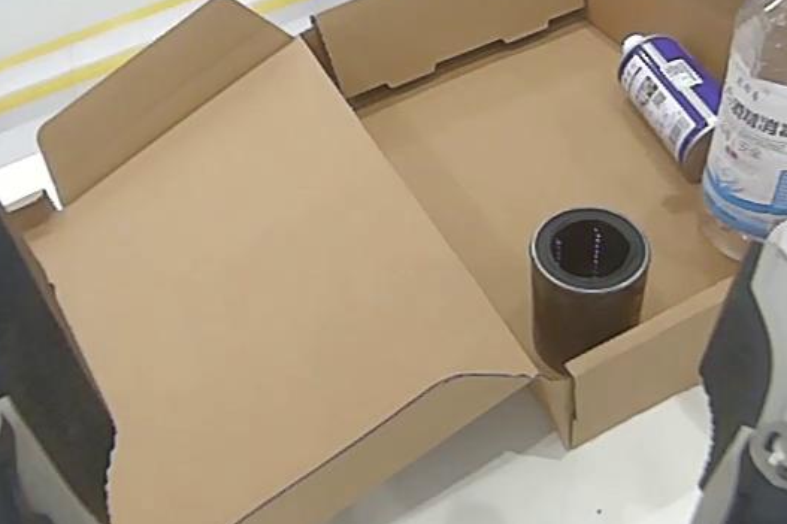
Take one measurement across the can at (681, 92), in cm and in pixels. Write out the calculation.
Real size: about 4.4 cm
Edges: (645, 121), (708, 73)
Size in pixels = sqrt((708 - 645)^2 + (121 - 73)^2) = 79 px
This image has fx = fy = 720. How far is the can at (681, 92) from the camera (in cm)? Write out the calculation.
Depth = focal length * real size / size in pixels = 720 * 4.4 / 79 = 40.1 cm
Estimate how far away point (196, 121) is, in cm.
48.6
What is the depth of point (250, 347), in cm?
34.9
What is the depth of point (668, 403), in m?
0.330
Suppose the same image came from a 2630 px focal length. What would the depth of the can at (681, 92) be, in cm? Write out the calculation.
Depth = focal length * real size / size in pixels = 2630 * 4.4 / 79 = 146.5 cm
